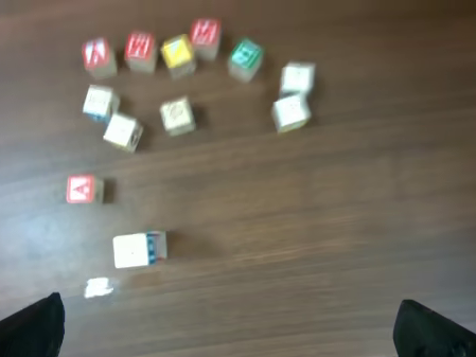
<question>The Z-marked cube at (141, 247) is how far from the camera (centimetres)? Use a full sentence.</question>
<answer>The camera's distance to the Z-marked cube at (141, 247) comes out to 32.5 cm.</answer>
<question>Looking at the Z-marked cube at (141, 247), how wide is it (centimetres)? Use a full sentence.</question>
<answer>In reality, the Z-marked cube at (141, 247) is 3.0 cm wide.</answer>
